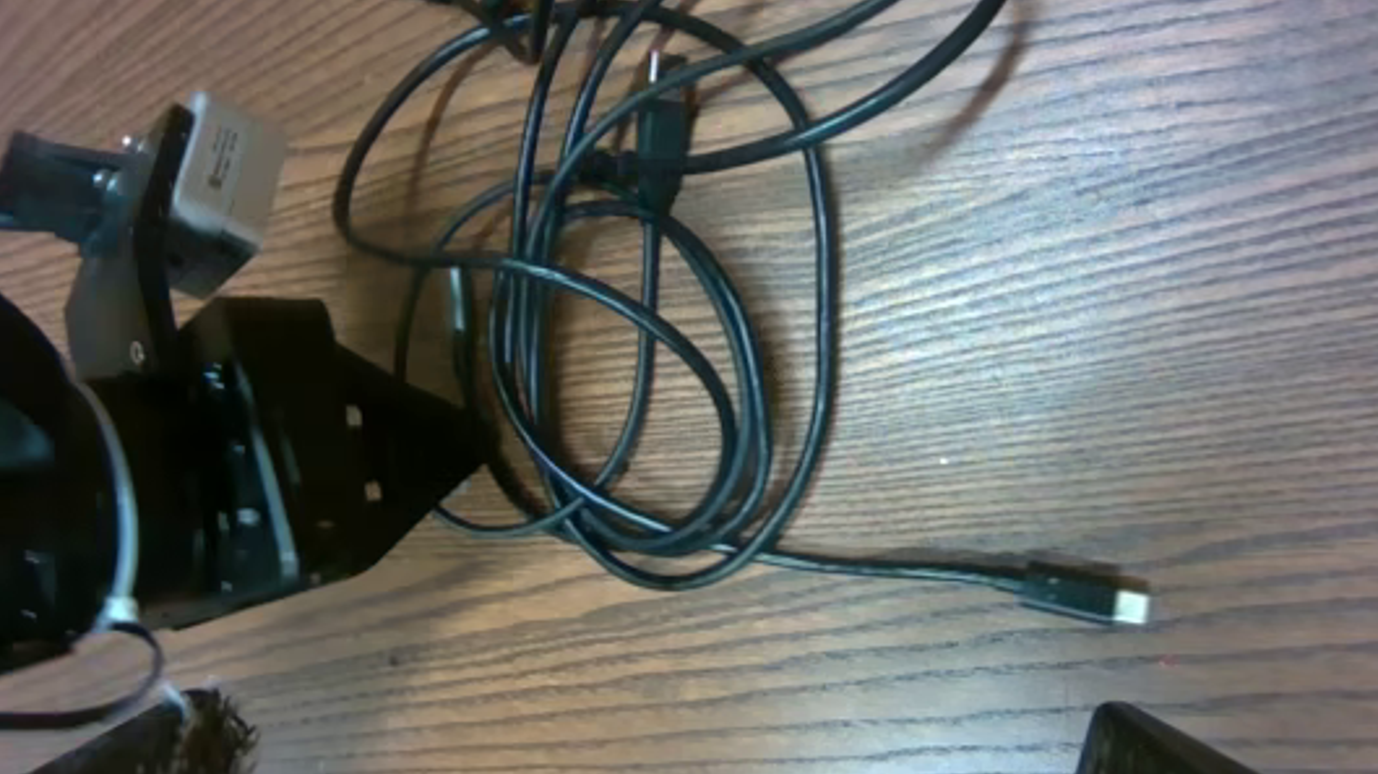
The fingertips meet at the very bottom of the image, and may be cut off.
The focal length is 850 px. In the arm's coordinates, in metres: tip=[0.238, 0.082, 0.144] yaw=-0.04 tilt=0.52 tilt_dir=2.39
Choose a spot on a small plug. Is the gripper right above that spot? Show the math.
Small plug: pixel (1071, 590)
Spot straight below the gripper: (895, 506)
Error right in the image ~ 0.046 m
Error up in the image ~ -0.018 m
Image right, in the arm's axes = (cos(yaw), sin(yaw)) = (cos(-0.04), sin(-0.04)) = (0.999, -0.040)
Image up, in the arm's axes = (-sin(yaw), cos(yaw)) = (0.040, 0.999)
Move = error right * image right + error up * image up = 0.046 * (0.999, -0.040) + (-0.018) * (0.040, 0.999) = (0.045, -0.020) m
Target = tip + move = (0.238, 0.082) + (0.045, -0.020) = (0.283, 0.062) m
Length of the move = sqrt(0.045**2 + (-0.020)**2) = 0.049 m
Lined up (within 0.02 m)? 0.049 >= 0.02, so no
